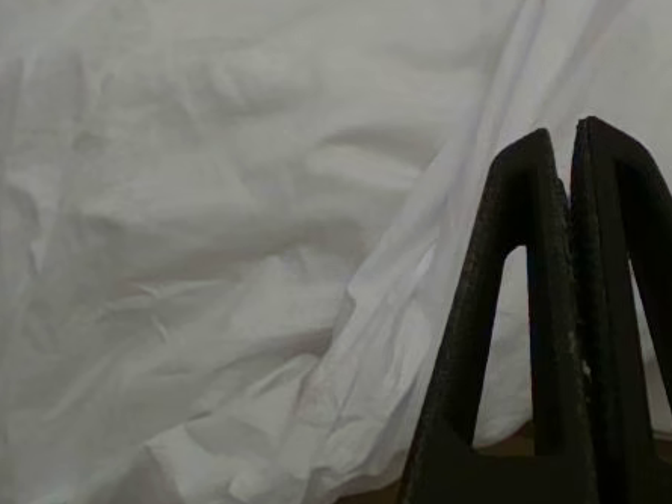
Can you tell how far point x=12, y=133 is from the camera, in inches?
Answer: I'd estimate 22.3 inches.
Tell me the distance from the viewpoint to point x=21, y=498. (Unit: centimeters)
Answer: 61.5 centimeters from the camera.
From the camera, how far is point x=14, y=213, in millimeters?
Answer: 569 millimeters from the camera.
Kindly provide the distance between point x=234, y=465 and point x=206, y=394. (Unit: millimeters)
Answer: It's about 43 millimeters.
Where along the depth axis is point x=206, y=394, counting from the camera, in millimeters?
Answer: Roughly 527 millimeters.
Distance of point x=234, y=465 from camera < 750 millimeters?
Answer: Yep
